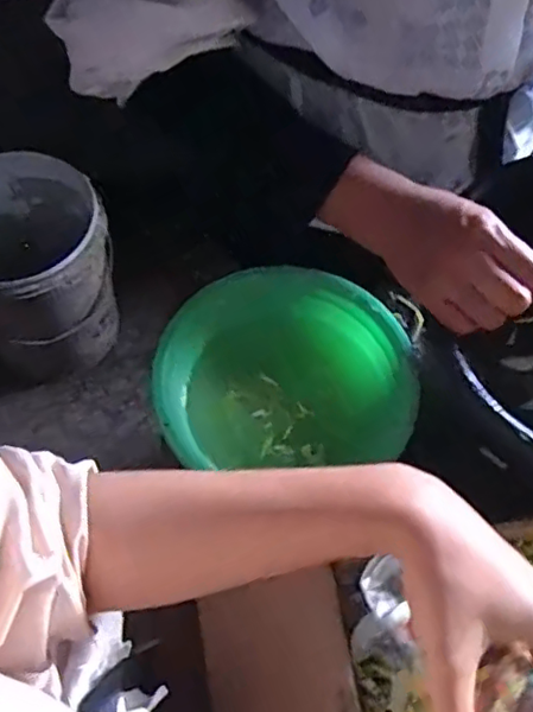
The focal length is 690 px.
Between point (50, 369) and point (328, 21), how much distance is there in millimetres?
1039

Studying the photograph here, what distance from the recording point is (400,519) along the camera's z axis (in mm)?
304

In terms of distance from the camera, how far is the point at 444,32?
472 mm

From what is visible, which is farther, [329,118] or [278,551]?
[329,118]

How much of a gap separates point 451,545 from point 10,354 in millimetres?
1163

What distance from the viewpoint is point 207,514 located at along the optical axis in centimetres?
32.4

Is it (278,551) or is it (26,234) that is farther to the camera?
(26,234)

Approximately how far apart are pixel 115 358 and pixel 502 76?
3.518ft

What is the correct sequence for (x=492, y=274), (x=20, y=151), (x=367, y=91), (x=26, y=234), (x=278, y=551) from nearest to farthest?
(x=278, y=551), (x=492, y=274), (x=367, y=91), (x=20, y=151), (x=26, y=234)

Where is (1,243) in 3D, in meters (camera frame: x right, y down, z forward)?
(-0.537, -0.228, 1.394)

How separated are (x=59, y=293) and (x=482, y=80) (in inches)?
33.65

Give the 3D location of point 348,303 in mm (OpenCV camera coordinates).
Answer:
(78, -51, 653)

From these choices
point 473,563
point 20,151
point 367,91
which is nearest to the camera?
point 473,563

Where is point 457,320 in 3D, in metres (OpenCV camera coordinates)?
(0.128, -0.024, 0.458)

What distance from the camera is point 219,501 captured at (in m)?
0.322

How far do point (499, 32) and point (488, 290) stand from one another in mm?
186

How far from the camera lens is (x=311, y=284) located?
652 millimetres

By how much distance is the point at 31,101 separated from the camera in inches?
47.68

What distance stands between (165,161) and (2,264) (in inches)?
17.23

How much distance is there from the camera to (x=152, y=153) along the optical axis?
1.239 metres

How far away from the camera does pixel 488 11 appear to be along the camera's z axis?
45.6 cm

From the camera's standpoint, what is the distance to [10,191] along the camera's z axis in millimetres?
1299

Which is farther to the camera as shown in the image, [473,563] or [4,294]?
[4,294]
